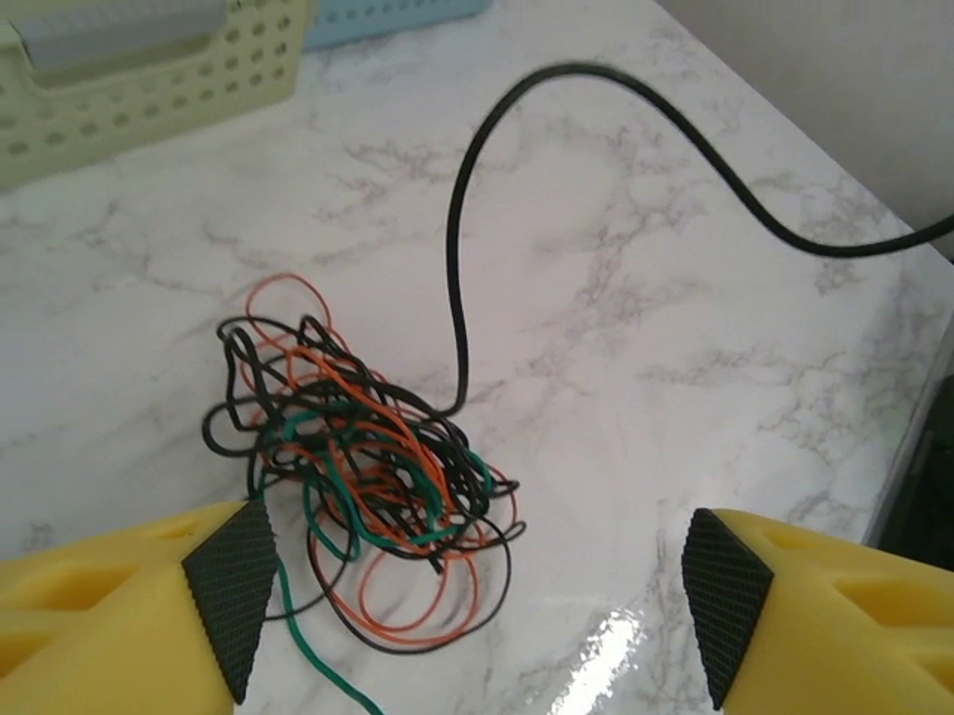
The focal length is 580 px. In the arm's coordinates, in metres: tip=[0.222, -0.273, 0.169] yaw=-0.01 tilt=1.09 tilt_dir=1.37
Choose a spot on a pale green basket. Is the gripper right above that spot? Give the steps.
Pale green basket: pixel (64, 119)
Going straight down, the gripper lands at: (345, 631)
Gap right in the picture ≈ -0.152 m
Gap up in the picture ≈ 0.191 m
Picture right, in the arm's axes = (cos(yaw), sin(yaw)) = (cos(-0.01), sin(-0.01)) = (1.000, -0.010)
Picture up, in the arm's axes = (-sin(yaw), cos(yaw)) = (0.010, 1.000)
Move = gap right · picture right + gap up · picture up = -0.152 · (1.000, -0.010) + 0.191 · (0.010, 1.000) = (-0.150, 0.193) m
Goal = tip + move = (0.222, -0.273) + (-0.150, 0.193) = (0.072, -0.080) m
Distance to move = √((-0.150)² + 0.193²) = 0.244 m
Lined up (within 0.02 m)? 0.244 ≥ 0.02, so no
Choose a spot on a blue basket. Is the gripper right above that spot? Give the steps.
Blue basket: pixel (343, 21)
Going straight down, the gripper lands at: (345, 631)
Gap right in the picture ≈ -0.049 m
Gap up in the picture ≈ 0.342 m
Picture right, in the arm's axes = (cos(yaw), sin(yaw)) = (cos(-0.01), sin(-0.01)) = (1.000, -0.010)
Picture up, in the arm's axes = (-sin(yaw), cos(yaw)) = (0.010, 1.000)
Move = gap right · picture right + gap up · picture up = -0.049 · (1.000, -0.010) + 0.342 · (0.010, 1.000) = (-0.046, 0.342) m
Goal = tip + move = (0.222, -0.273) + (-0.046, 0.342) = (0.176, 0.069) m
Distance to move = √((-0.046)² + 0.342²) = 0.345 m
Lined up (within 0.02 m)? 0.345 ≥ 0.02, so no
